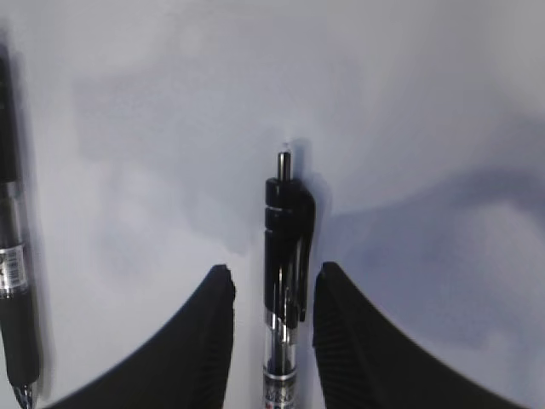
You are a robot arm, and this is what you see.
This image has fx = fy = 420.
Q1. whether the spot at x=92, y=388 is farther from the viewer than the spot at x=78, y=119
A1. No

Q2. What is the direct line distance between the spot at x=157, y=23 and the spot at x=176, y=286? (Unit: millimetres) Digits only.
A2. 90

Q3. Distance of the spot at x=140, y=363 from the lens? (Unit: millimetres) Digits only.
A3. 71

Q4. In terms of depth, which comes first from the camera: the spot at x=176, y=286 or the spot at x=485, y=197?
A4. spot at x=485, y=197

Q5. What's the depth to the spot at x=157, y=23? (Unit: millimetres) Digits only.
A5. 132

